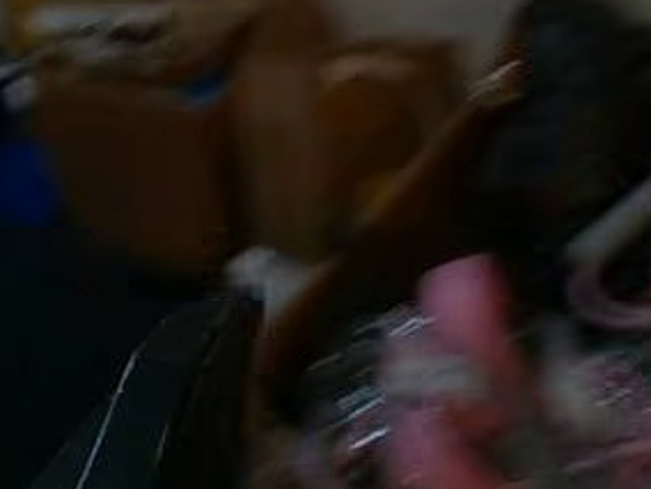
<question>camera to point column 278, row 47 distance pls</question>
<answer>Approximately 0.987 metres</answer>
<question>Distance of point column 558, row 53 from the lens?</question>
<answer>Approximately 0.684 metres</answer>
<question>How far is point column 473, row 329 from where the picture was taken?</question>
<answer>Approximately 0.615 metres</answer>
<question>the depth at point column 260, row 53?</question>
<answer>Approximately 0.956 metres</answer>
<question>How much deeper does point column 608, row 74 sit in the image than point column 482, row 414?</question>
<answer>Approximately 0.095 metres</answer>
